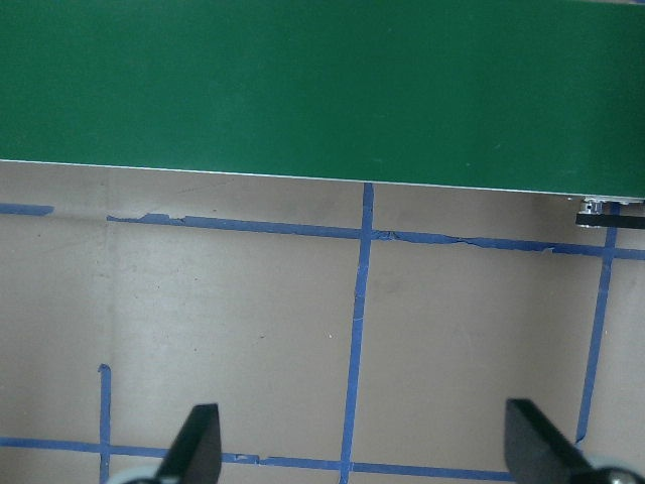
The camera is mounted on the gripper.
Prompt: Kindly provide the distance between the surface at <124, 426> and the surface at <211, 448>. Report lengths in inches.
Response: 16 inches

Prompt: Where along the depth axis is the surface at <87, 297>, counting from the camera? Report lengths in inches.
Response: 18 inches

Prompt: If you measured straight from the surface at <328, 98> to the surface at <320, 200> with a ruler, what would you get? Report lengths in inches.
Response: 4 inches

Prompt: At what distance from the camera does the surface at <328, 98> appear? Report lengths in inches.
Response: 15 inches

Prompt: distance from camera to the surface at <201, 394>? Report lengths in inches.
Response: 19 inches

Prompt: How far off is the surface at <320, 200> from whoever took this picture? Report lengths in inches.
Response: 18 inches

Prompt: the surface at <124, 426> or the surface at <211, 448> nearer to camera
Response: the surface at <211, 448>

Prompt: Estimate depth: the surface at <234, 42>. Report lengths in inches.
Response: 14 inches

